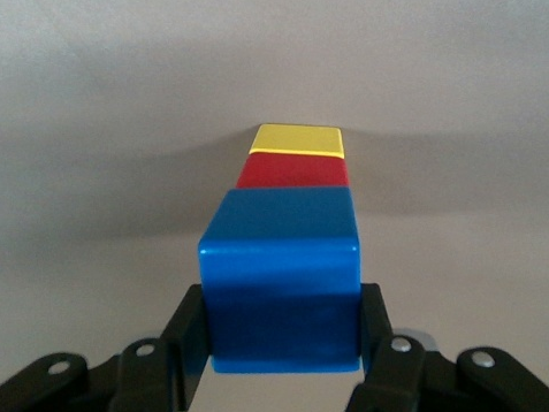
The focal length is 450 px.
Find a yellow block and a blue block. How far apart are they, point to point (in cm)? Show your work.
Yellow block: at (279, 139), depth ≈ 24.5 cm
Blue block: at (279, 249), depth ≈ 13.6 cm
Gap across the image ≈ 3.5 cm
Depth gap = 24.5 − 13.6 = 10.9 cm
Straight-line distance = √(gap across the image² + depth gap²) = √(3.5² + 10.9²) = 11.4 cm
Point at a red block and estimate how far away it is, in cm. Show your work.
Position in the image: (266, 169)
Edge pixels: (241, 170), (345, 168)
Apparent size = √((345 − 241)² + (170 − 168)²) = 104 px
Physical size ≈ 4.8 cm
Distance = focal length × physical size ÷ apparent size = 450 × 4.8 ÷ 104 = 20.8 cm
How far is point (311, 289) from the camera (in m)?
0.137
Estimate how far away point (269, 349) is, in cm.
14.2
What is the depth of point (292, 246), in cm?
13.6
